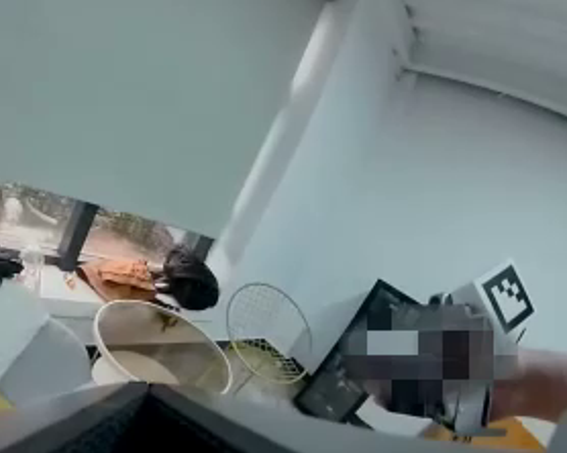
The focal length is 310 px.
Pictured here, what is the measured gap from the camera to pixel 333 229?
277.9cm

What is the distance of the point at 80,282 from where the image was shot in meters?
1.221

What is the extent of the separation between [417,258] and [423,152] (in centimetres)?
82.6

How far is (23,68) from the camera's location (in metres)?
0.750

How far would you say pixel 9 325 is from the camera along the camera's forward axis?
2.170 feet

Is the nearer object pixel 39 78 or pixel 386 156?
pixel 39 78

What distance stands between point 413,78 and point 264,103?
164.7 centimetres

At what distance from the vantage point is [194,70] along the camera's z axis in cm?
136.2

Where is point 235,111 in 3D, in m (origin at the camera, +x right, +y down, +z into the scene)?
(-0.235, -0.641, 1.682)

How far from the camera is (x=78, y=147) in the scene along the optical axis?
1.036m

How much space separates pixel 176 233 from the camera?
6.829 feet

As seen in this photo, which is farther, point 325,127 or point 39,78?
point 325,127

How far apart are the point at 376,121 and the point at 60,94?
7.974ft

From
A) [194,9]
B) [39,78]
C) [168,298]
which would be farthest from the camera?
[168,298]

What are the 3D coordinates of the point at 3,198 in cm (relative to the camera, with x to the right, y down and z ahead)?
(-142.3, -16.8, 115.3)

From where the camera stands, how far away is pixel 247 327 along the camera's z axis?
2424mm

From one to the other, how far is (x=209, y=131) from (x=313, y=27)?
1.072 m

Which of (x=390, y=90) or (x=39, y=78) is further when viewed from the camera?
(x=390, y=90)

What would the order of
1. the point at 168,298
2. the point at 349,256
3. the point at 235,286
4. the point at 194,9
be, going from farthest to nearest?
the point at 349,256 > the point at 235,286 > the point at 168,298 > the point at 194,9

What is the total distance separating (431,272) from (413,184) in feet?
2.207

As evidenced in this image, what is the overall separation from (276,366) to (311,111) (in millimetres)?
1895

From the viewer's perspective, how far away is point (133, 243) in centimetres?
176.7

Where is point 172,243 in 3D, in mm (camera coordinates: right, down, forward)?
(-757, 121, 2064)
